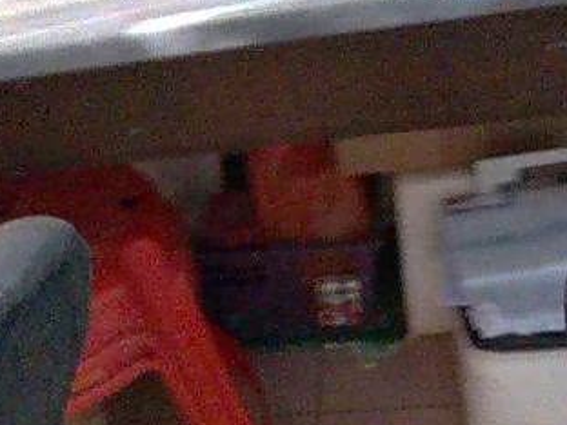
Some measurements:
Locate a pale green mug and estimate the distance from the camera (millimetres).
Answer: This image doesn't seem to have a pale green mug in it.
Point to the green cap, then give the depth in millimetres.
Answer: I can't answer that: there isn't a green cap in the photo.
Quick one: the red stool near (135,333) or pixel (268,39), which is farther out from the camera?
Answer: From the camera's viewpoint, the farther of pixel (268,39) and the red stool near (135,333) is the red stool near (135,333).
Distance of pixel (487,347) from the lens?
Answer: Pixel (487,347) lies at roughly 849 millimetres from the camera.
